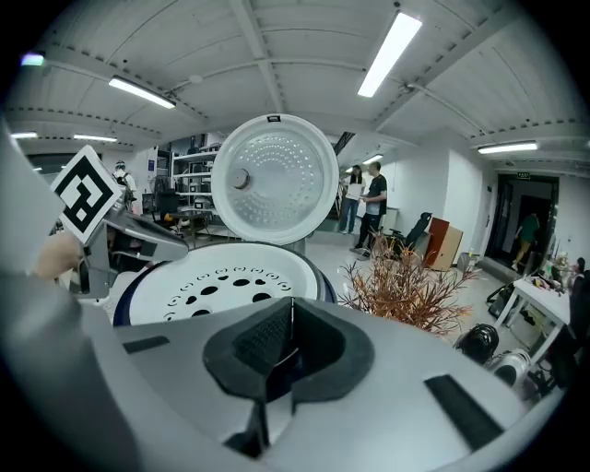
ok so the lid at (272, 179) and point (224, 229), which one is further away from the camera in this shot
point (224, 229)
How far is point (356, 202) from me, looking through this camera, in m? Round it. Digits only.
3.0
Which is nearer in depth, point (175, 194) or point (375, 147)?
point (175, 194)
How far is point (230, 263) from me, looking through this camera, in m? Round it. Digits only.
0.2
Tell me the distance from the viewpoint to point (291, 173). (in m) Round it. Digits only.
0.3
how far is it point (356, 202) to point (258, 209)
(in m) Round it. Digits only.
3.1
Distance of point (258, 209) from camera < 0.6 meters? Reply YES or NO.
YES
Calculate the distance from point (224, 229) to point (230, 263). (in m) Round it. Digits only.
3.2
